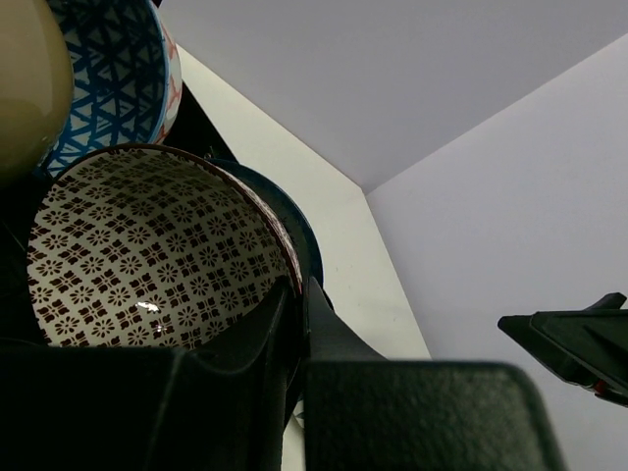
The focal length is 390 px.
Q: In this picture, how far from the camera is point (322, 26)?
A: About 57.2 cm
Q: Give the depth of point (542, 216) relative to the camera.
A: About 75.7 cm
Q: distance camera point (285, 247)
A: About 12.9 cm
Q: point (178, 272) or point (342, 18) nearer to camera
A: Point (178, 272)
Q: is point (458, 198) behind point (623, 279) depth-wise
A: Yes
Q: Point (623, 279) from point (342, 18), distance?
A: About 64.4 cm
